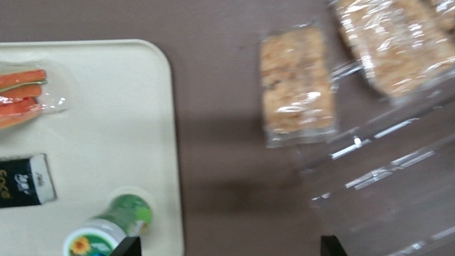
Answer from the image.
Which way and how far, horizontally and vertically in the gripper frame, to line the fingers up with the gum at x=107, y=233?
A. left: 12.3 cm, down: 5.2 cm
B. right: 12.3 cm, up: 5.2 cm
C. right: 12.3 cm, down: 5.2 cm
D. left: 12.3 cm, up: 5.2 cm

A

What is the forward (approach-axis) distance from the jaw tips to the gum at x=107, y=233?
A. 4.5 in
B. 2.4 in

A

